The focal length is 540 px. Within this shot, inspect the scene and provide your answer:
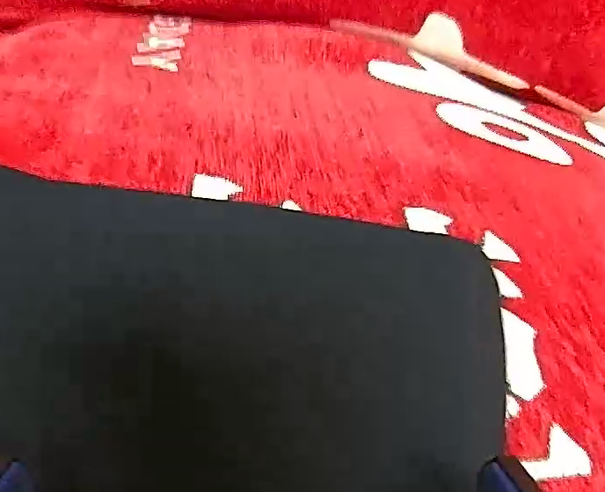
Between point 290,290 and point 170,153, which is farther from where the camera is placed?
point 170,153

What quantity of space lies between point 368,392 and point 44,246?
0.113 meters

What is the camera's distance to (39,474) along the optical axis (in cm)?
12.3

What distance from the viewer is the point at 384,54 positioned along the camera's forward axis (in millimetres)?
431

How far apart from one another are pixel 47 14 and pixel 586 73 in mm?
498

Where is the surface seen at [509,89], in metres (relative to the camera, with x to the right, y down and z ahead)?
(0.193, -0.148, 0.466)

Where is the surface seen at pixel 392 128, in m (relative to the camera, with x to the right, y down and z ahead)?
(0.060, -0.079, 0.354)

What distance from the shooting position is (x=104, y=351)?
0.484 ft

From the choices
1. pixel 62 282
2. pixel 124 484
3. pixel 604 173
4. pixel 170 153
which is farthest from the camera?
pixel 604 173

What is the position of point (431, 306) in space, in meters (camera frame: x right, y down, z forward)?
(0.043, 0.020, 0.177)

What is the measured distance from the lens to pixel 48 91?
311 mm

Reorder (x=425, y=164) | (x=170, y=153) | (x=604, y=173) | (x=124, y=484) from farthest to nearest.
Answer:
1. (x=604, y=173)
2. (x=425, y=164)
3. (x=170, y=153)
4. (x=124, y=484)

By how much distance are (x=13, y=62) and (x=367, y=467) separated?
0.368m

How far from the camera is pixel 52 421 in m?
0.132

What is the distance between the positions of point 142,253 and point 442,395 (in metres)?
0.104

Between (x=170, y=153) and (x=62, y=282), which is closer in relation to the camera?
(x=62, y=282)

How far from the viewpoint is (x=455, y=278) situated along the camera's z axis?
0.187 m

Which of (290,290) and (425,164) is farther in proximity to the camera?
(425,164)

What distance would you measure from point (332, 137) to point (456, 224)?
3.63 inches

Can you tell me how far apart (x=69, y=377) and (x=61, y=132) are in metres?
0.184

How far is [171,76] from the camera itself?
1.149ft

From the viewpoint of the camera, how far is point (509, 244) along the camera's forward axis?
0.287 metres

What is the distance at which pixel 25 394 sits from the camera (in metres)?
0.135
